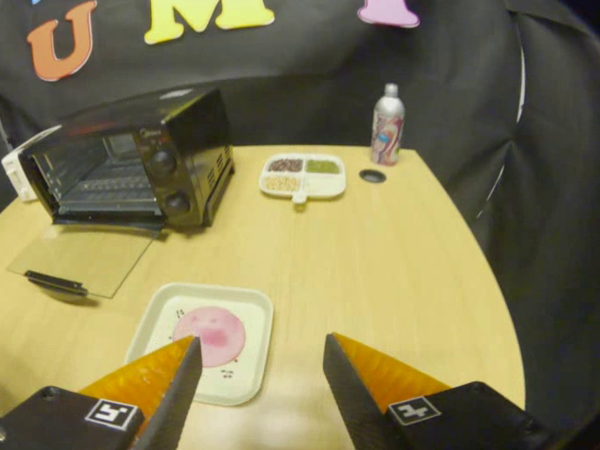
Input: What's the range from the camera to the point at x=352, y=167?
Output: The point at x=352, y=167 appears at a camera distance of 0.569 meters.
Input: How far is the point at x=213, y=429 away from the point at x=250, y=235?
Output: The distance from the point at x=213, y=429 to the point at x=250, y=235 is 0.301 meters.
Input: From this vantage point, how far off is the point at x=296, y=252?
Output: The camera's distance to the point at x=296, y=252 comes out to 0.376 meters.
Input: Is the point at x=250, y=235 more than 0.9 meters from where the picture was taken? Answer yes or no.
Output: no
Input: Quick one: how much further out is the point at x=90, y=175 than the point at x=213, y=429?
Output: Compared with the point at x=213, y=429, the point at x=90, y=175 is farther from the lens by 0.300 meters.
